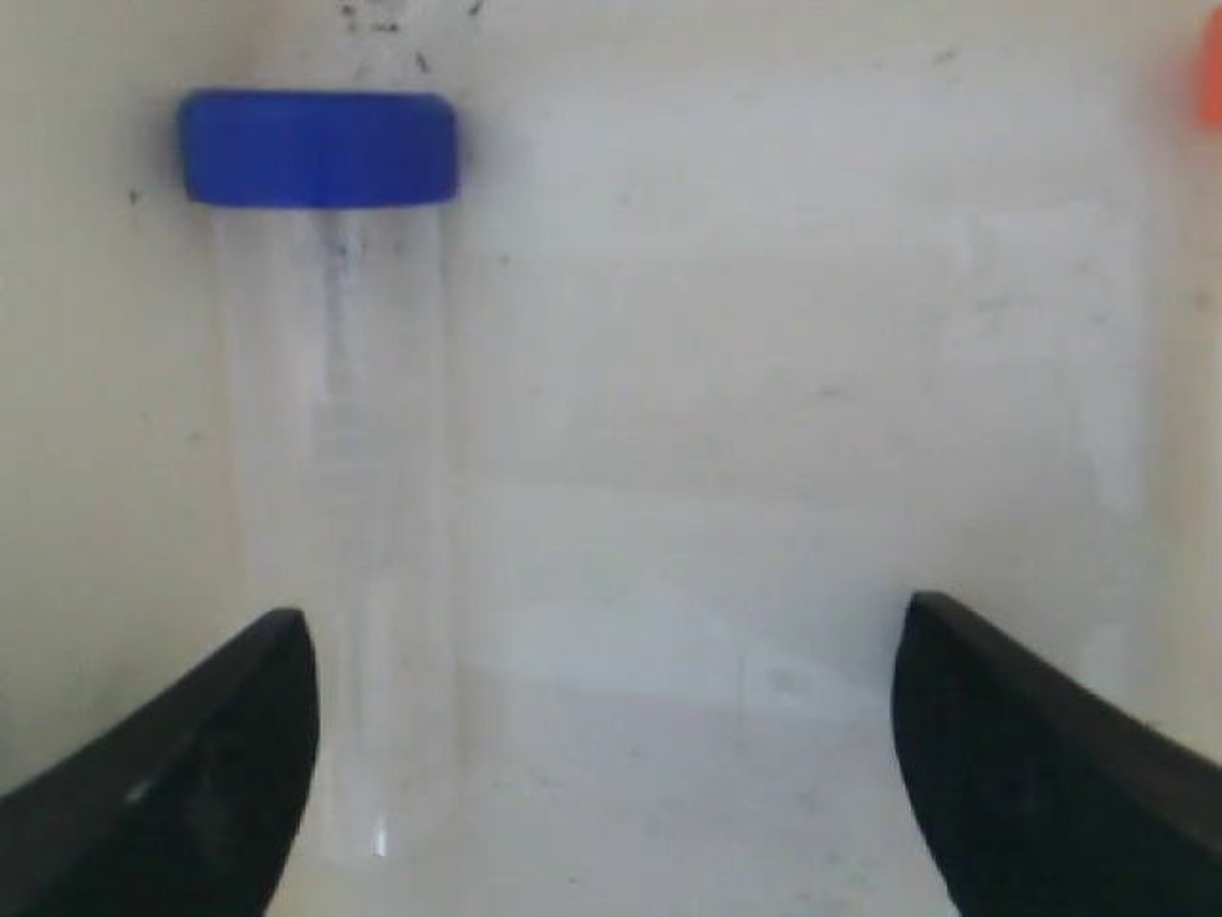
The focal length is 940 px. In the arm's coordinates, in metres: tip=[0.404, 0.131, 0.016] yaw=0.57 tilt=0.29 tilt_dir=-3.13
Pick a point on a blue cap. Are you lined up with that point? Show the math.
Blue cap: at (321, 149)
Where the gripper would land: (640, 598)
Offset right in the picture ≈ -0.036 m
Offset up in the picture ≈ 0.063 m
Picture right, in the arm's axes = (cos(yaw), sin(yaw)) = (cos(0.57), sin(0.57)) = (0.842, 0.540)
Picture up, in the arm's axes = (-sin(yaw), cos(yaw)) = (-0.540, 0.842)
Move = offset right × picture right + offset up × picture up = -0.036 × (0.842, 0.540) + 0.063 × (-0.540, 0.842) = (-0.064, 0.034) m
New position = tip + move = (0.404, 0.131) + (-0.064, 0.034) = (0.340, 0.165) m
Length of the move = √((-0.064)² + 0.034²) = 0.072 m
Lined up (within 0.02 m)? 0.072 ≥ 0.02, so no
